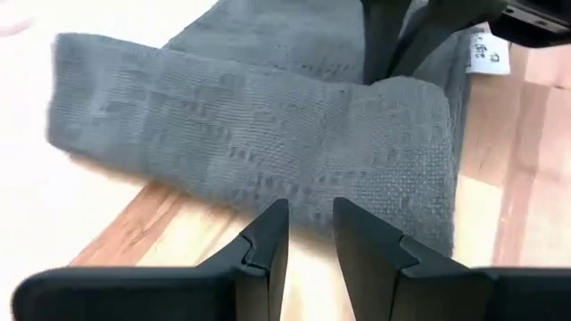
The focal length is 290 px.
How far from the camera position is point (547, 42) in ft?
0.588

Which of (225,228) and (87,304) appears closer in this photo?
(87,304)

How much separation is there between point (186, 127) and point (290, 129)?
63 mm

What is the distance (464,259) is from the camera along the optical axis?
0.138m

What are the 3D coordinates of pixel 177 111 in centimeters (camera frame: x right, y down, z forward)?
(-6.8, -3.2, 17.6)

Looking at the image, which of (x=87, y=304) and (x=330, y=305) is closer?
(x=87, y=304)

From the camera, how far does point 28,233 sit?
16.2cm

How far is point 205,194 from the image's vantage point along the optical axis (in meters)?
0.161

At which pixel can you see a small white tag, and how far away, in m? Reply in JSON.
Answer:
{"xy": [490, 54], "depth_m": 0.226}

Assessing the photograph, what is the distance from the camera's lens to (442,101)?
141 mm

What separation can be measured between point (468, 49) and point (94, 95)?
27.8 centimetres

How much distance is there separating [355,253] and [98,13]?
1.326ft

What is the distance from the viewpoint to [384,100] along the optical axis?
148 millimetres

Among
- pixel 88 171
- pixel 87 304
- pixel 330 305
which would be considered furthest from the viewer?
pixel 88 171

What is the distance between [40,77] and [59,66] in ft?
0.286

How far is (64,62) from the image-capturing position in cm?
19.6

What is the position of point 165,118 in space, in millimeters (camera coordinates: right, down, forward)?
(-75, -28, 176)

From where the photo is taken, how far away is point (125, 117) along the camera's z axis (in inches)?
7.12
